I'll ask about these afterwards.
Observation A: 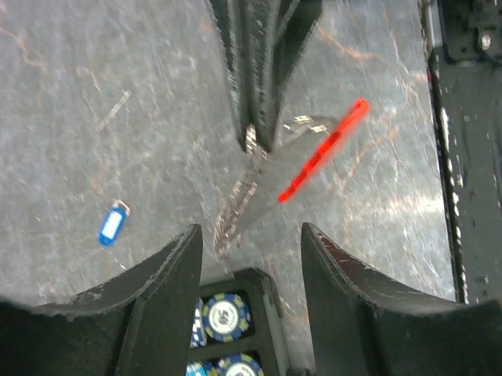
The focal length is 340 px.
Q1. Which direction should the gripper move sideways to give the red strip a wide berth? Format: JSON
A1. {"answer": "left"}

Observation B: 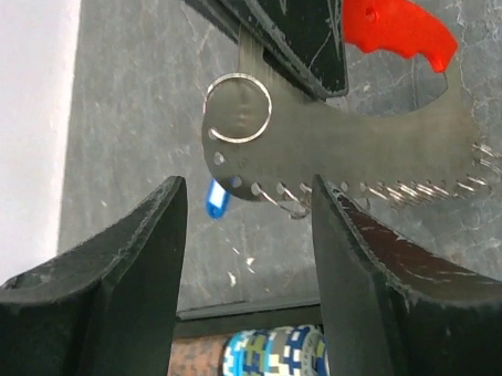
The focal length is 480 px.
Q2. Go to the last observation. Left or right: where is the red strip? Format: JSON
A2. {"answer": "right"}

